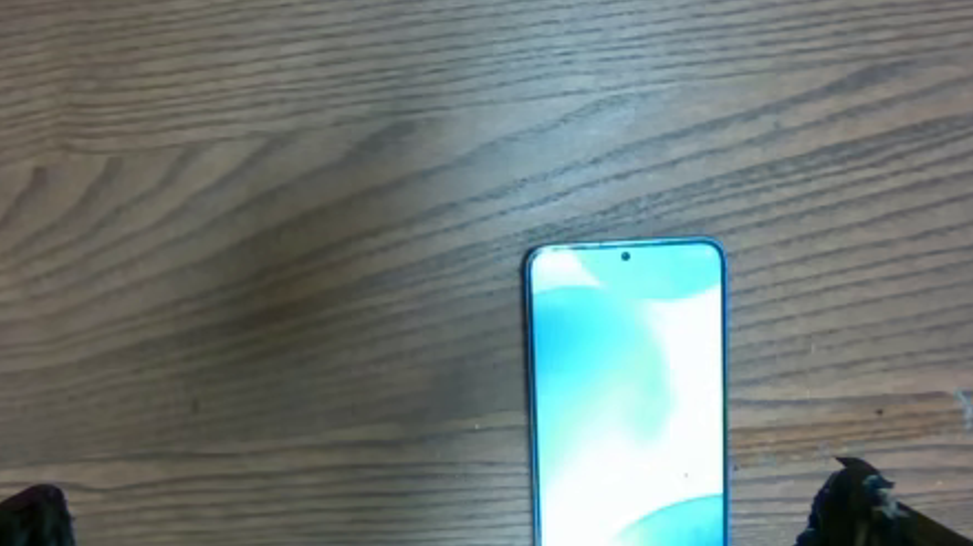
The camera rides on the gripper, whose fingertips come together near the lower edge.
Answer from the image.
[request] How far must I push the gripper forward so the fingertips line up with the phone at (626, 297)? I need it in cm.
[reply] 17.0 centimetres
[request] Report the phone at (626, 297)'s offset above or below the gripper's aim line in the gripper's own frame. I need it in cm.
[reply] 5.6 centimetres down
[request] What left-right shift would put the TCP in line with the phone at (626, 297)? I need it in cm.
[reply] 7.7 centimetres right
